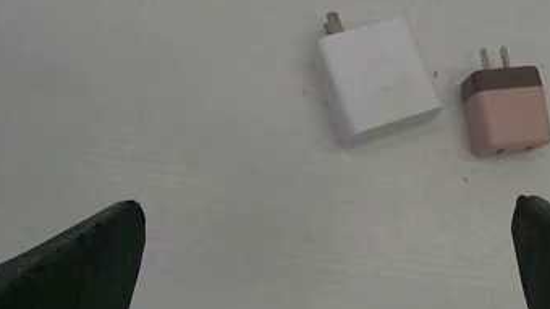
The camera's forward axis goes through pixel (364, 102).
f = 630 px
Relative to the camera, where is the small brown adapter? Axes are x forward, y left, z up; units are cm.
Answer: (34.2, -7.5, 0.2)
Estimate where the white plug is relative to the camera in 3D, returning x, y, z in cm with axes x forward, y left, z up.
Answer: (32.5, -0.8, 0.5)
